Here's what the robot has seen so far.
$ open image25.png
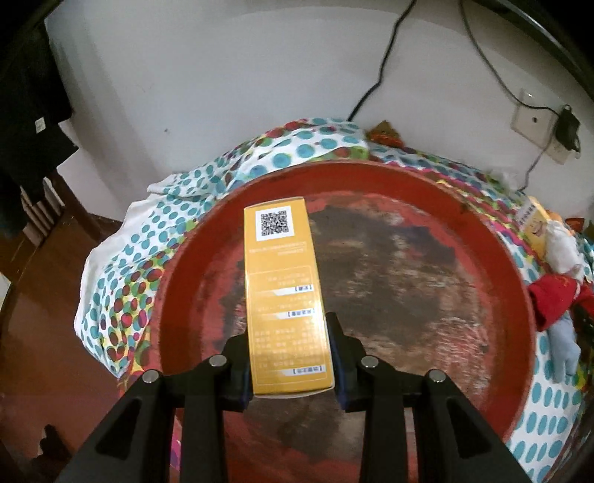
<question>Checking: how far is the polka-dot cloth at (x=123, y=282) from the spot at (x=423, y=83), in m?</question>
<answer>0.598 m</answer>
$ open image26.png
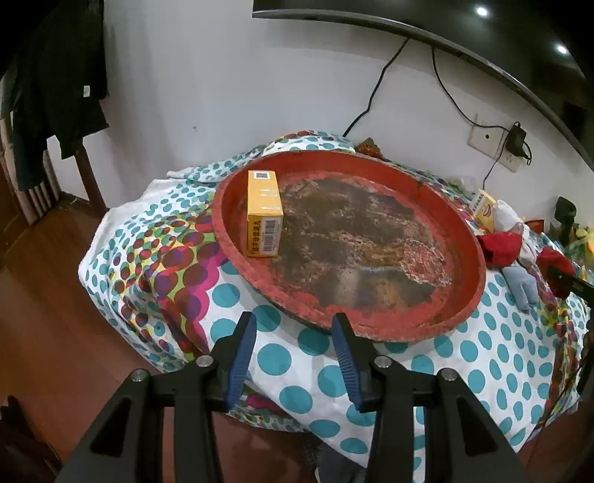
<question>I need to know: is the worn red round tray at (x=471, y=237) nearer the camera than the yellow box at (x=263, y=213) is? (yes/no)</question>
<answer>No</answer>
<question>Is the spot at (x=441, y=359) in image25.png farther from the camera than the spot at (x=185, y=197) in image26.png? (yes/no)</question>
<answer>No</answer>
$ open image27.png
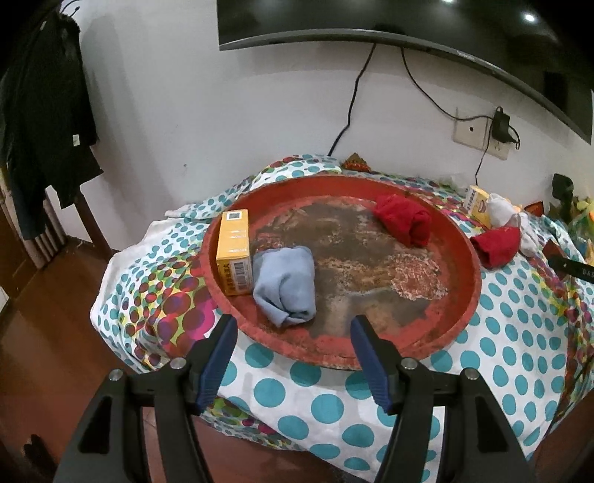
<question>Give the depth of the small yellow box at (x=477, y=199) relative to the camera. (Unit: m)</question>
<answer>0.332 m</answer>
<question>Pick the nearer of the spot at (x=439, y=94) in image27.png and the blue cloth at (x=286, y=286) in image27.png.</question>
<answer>The blue cloth at (x=286, y=286) in image27.png</answer>
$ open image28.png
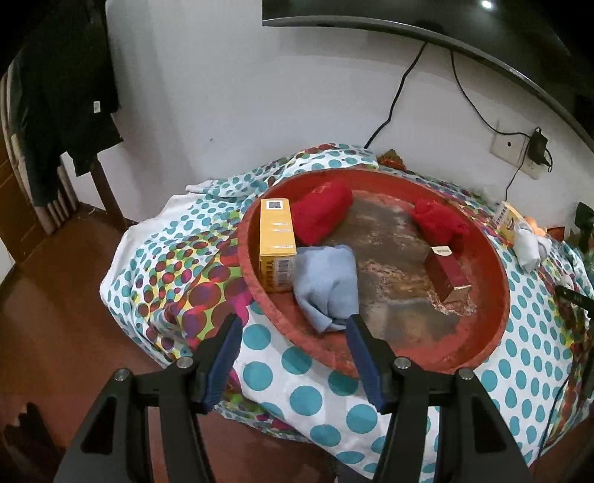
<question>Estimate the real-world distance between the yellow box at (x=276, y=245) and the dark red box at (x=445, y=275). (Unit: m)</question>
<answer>0.180 m</answer>
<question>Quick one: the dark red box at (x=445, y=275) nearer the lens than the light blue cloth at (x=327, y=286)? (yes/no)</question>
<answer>No</answer>
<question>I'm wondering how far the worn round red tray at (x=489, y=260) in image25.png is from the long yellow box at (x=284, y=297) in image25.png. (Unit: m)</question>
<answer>0.231 m</answer>
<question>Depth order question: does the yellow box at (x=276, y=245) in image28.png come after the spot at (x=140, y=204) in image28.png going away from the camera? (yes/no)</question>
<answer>No</answer>
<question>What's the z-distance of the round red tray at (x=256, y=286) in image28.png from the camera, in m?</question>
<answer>0.178 m</answer>
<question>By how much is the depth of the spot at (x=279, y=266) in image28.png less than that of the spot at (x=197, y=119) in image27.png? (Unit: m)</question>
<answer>0.327 m</answer>
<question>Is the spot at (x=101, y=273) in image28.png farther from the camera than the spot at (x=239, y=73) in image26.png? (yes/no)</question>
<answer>Yes</answer>
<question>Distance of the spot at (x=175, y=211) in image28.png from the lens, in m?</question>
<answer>0.569 m</answer>
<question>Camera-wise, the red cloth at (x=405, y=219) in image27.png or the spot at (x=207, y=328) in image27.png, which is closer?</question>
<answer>The spot at (x=207, y=328) in image27.png</answer>
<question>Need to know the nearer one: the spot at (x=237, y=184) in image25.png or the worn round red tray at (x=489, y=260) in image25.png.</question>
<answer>The worn round red tray at (x=489, y=260) in image25.png</answer>
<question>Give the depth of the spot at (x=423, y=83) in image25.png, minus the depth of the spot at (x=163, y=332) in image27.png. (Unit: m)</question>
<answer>0.042 m</answer>
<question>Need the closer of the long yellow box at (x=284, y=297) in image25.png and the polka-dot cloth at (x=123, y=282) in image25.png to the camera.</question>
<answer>The long yellow box</answer>
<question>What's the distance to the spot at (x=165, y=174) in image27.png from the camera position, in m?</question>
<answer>0.675 m</answer>
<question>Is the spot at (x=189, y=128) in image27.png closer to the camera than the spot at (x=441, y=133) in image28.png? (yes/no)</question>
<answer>No</answer>
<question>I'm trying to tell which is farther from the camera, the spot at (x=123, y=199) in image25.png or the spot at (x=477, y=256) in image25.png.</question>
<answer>The spot at (x=123, y=199) in image25.png</answer>
